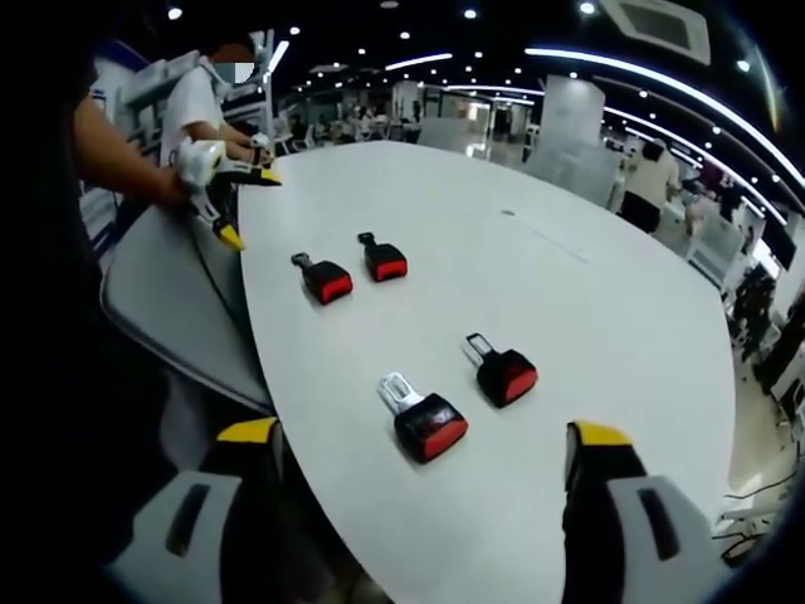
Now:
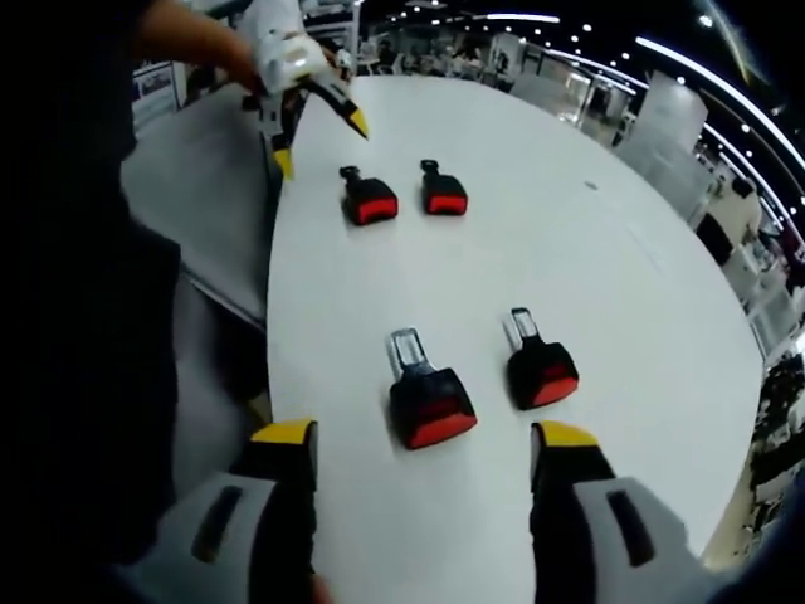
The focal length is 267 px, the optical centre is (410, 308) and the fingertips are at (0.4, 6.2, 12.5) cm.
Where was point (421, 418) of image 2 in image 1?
[426, 437]
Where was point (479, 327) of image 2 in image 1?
[445, 357]
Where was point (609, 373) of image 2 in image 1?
[564, 360]
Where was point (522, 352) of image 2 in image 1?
[485, 366]
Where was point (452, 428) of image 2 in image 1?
[451, 437]
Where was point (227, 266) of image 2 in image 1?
[215, 355]
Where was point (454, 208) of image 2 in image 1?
[398, 271]
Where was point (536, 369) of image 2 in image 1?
[500, 374]
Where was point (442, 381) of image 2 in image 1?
[432, 404]
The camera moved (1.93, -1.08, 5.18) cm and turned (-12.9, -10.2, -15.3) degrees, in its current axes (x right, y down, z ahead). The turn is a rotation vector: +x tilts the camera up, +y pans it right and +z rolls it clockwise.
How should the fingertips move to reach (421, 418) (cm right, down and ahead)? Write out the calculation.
Same point in image 1: (426, 437)
Lens distortion: too large to triangulate
Depth by eye ≈ 15.4 cm
Right of the camera ≈ 0.7 cm
Down from the camera ≈ 6.7 cm
From the fingertips = (right, down, depth) - fingertips = (0.7, 6.7, 15.4) - (0.4, 6.2, 12.5) = (0.3, 0.5, 2.9) cm
Is that point where the fingertips would close? no
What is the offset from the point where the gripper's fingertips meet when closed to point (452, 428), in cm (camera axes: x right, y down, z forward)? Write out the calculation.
Same point in image 1: (451, 437)
Lens distortion: too large to triangulate
Depth by eye ≈ 16.0 cm
Right of the camera ≈ 2.7 cm
Down from the camera ≈ 7.8 cm
From the fingertips = (right, down, depth) - fingertips = (2.7, 7.8, 16.0) - (0.4, 6.2, 12.5) = (2.3, 1.6, 3.5) cm
Is that point where the fingertips would close? no
